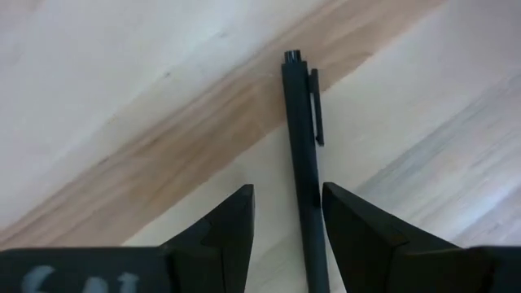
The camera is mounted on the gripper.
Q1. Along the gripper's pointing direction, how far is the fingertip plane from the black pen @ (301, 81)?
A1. Approximately 0.008m

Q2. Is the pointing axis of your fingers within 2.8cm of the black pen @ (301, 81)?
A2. No

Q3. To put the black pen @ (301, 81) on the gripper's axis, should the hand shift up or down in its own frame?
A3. Up

